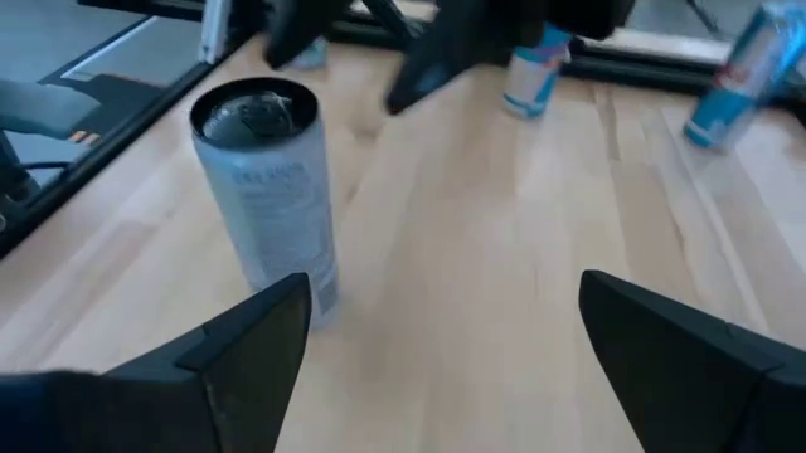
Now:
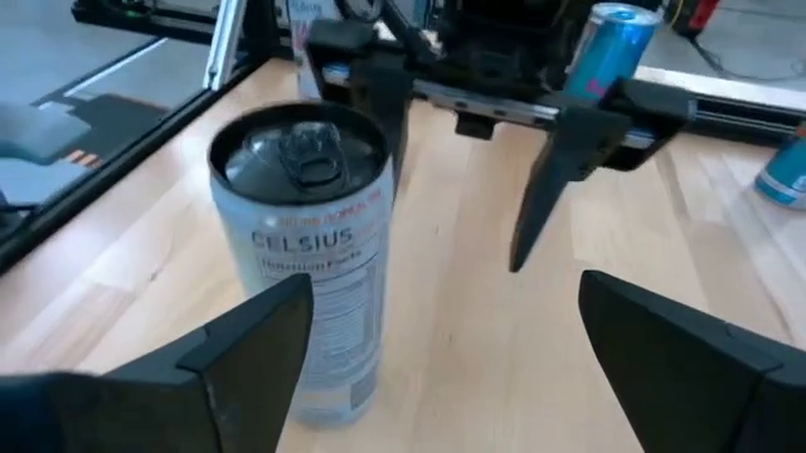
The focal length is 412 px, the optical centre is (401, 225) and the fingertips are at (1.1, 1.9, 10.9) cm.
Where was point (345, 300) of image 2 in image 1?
[303, 218]
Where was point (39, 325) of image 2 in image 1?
[85, 251]
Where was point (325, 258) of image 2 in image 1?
[284, 188]
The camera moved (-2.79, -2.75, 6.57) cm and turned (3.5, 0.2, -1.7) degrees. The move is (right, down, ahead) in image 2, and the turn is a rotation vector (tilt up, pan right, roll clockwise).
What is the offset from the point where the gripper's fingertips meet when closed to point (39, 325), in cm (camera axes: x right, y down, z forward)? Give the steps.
Same point in image 1: (85, 251)
Lens distortion: small
With the camera's turn undone = (85, 251) rotated by (-3.5, -0.2, 1.7) degrees = (80, 267)
Shift in y = 267 − 325 = -58 px
Pixels from centre = 267 − 225 = 42 px
Depth = (focal length × move down − pixels from centre × move ahead) ÷ shift = (412 × (-2.75) − 42 × 6.57) ÷ (-58) = (-1133 − 275.94) ÷ (-58) = -1408.94 ÷ (-58) = 24.3 cm
Right of the camera ≈ -21.6 cm
Down from the camera ≈ 6.0 cm
From the fingertips = (right, down, depth) − fingertips = (-21.6, 6.0, 24.3) − (1.1, 1.9, 10.9) = (-22.7, 4.1, 13.4) cm
Between the fingers? no
